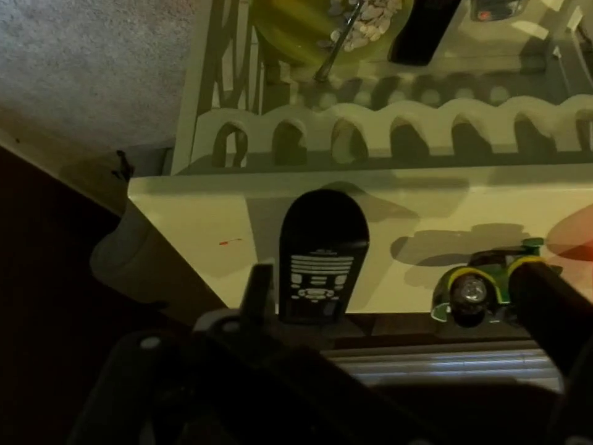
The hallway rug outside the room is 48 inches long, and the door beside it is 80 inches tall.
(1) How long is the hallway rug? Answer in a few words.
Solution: 48 inches
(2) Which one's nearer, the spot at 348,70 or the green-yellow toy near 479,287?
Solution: the green-yellow toy near 479,287
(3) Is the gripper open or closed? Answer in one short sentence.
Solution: The gripper is open.
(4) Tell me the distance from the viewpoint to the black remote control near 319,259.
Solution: about 266 mm
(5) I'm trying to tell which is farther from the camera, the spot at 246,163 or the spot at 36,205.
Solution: the spot at 36,205
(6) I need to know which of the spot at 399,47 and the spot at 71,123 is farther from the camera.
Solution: the spot at 71,123
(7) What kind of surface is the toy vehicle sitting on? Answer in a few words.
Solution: A pale, painted wooden surface
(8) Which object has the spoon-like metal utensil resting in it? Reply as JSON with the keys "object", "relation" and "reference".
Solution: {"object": "metal utensil", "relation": "in", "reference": "bowl"}
